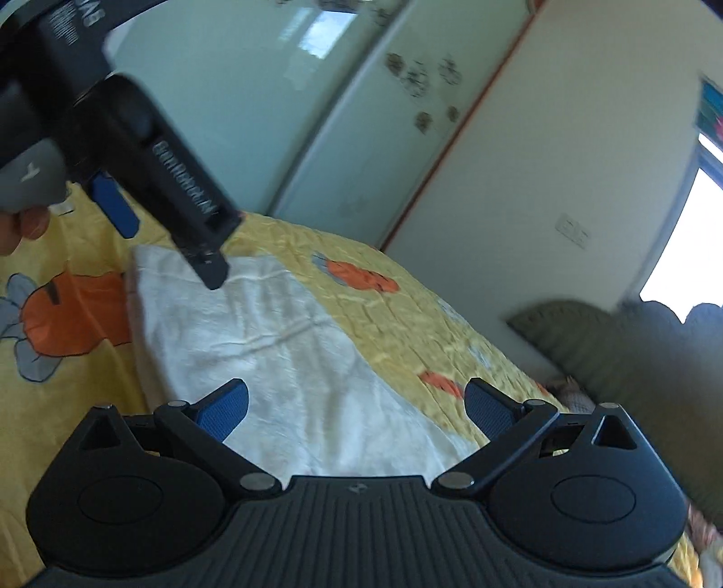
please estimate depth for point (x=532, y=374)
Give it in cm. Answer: Roughly 138.2 cm from the viewpoint.
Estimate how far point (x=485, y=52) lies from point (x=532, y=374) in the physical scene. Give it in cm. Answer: That's roughly 156.6 cm.
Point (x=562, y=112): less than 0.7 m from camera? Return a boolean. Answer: false
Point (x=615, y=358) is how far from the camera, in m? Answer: Close to 1.154 m.
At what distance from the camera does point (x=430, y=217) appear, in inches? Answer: The camera is 64.8 in from point (x=430, y=217).
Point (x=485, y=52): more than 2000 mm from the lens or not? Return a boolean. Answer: false
